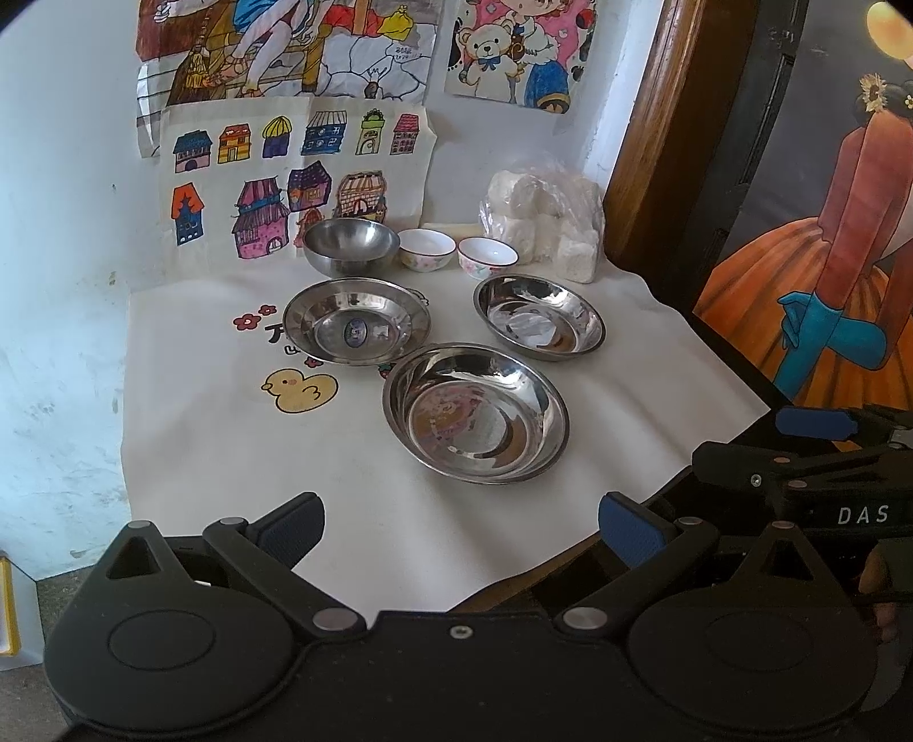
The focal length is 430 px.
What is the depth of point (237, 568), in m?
0.069
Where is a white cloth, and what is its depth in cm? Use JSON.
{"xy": [410, 539], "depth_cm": 30.2}
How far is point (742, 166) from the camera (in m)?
0.626
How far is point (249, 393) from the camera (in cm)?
36.6
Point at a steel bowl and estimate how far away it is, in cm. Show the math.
Pixel: (467, 408)
Edges: (384, 389), (567, 438)
Size in the image = √((567 − 384)² + (438 − 389)²) = 189 px
Real size ≈ 16.7 cm
Distance = focal length × real size ÷ size in the image = 430 × 16.7 ÷ 189 = 38.0 cm
